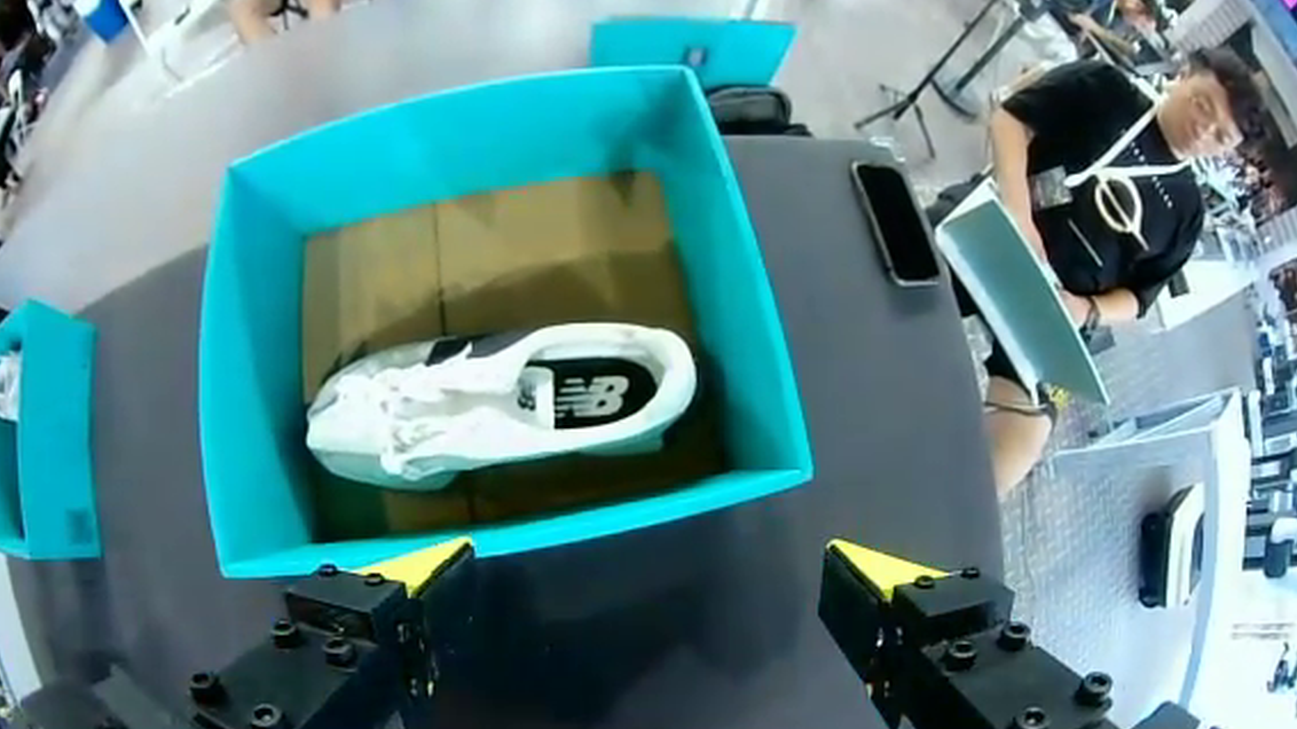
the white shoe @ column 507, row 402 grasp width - 0.080 m
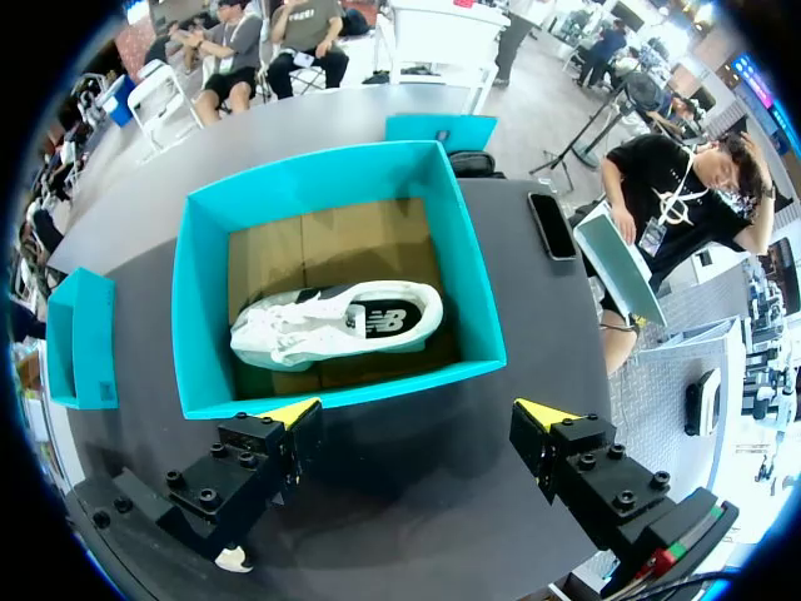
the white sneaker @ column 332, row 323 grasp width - 0.079 m
